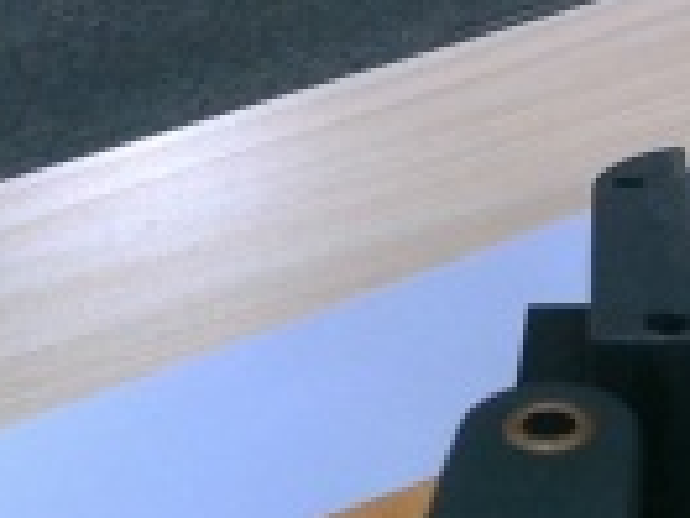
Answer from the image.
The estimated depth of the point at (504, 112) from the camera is 31.5 cm.
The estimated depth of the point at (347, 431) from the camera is 23.3 cm.
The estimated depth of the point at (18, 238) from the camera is 30.7 cm.
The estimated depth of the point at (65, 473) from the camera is 23.7 cm.
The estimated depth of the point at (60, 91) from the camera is 130.6 cm.
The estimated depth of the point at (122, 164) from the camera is 31.9 cm.
